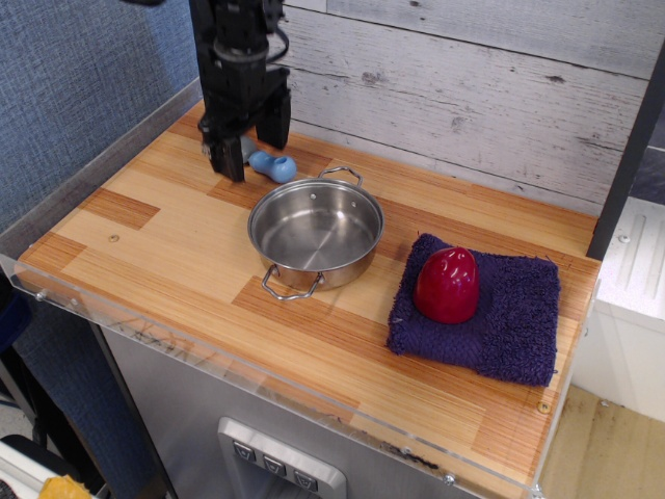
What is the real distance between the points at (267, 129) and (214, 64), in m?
0.09
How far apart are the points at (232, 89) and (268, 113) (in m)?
0.05
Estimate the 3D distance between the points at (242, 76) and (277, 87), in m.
0.06
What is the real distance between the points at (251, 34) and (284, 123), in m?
0.10
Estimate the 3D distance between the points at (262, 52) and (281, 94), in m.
0.07
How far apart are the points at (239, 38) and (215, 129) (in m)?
0.07
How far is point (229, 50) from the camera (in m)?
0.45
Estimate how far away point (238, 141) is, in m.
0.49
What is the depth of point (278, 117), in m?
0.53
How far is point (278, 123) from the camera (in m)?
0.54
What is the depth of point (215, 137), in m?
0.48
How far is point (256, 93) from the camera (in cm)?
48.6
